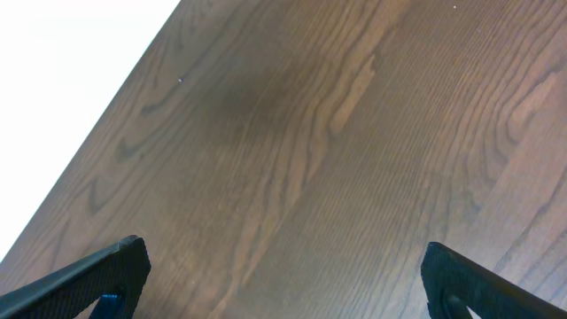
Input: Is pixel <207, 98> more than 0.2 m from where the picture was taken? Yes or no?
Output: Yes.
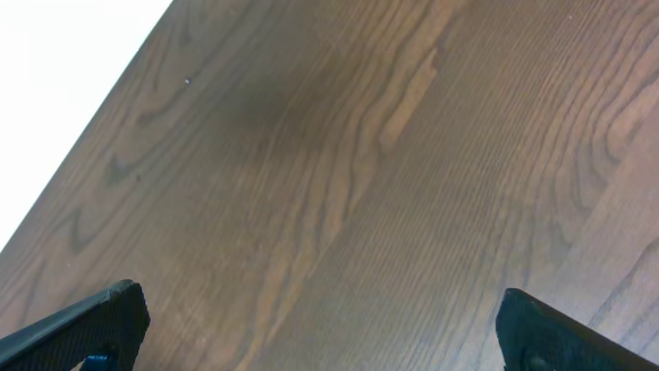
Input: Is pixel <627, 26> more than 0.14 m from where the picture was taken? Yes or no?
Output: Yes.
